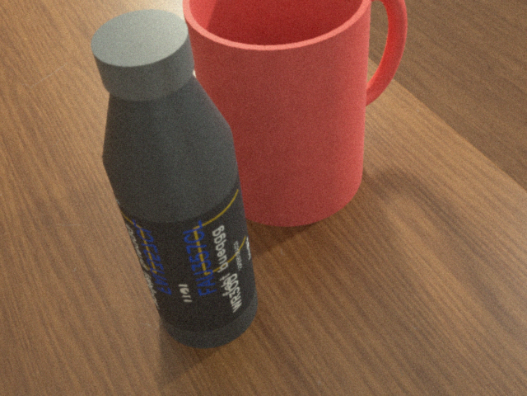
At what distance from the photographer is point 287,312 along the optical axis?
0.305 meters

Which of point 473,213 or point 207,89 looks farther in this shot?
point 473,213

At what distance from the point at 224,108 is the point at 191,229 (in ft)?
0.256

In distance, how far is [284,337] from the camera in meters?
0.296

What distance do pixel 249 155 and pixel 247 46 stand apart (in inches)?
2.40

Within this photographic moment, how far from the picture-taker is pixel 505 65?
148.9 centimetres

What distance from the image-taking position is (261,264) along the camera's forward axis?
32.4 cm

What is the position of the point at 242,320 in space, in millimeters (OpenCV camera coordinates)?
(-9, 55, 292)

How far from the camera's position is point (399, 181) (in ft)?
1.163

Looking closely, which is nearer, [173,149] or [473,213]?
[173,149]

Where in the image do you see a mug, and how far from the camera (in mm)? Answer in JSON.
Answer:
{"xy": [293, 96], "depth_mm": 275}

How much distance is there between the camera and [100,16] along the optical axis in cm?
48.9

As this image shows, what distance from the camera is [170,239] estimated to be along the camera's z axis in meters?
0.236

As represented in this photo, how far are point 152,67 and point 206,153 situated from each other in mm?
38

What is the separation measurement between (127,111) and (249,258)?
0.316 feet

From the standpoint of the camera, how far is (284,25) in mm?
340

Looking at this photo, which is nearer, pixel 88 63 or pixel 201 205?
pixel 201 205

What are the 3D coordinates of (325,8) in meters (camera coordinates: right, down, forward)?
(0.031, -0.094, 0.324)
